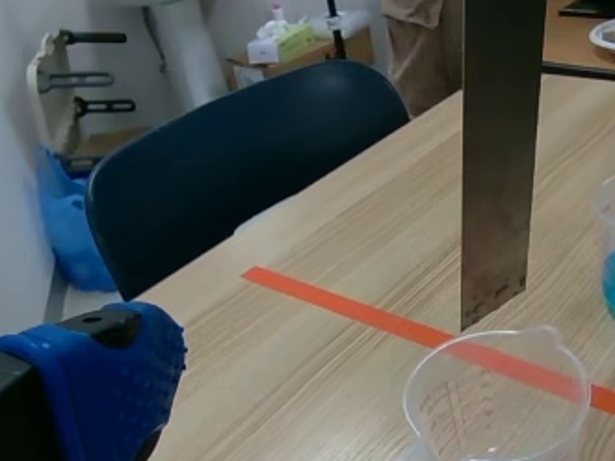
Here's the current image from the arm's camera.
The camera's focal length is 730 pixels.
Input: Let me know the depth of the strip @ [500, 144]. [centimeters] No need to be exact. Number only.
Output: 26
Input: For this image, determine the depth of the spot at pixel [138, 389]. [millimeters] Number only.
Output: 102
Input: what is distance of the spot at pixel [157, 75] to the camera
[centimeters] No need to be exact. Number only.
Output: 283
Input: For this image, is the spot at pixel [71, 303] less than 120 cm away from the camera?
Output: no
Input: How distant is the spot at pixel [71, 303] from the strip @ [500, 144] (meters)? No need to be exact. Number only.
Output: 2.01
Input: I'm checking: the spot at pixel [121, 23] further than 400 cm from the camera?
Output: no
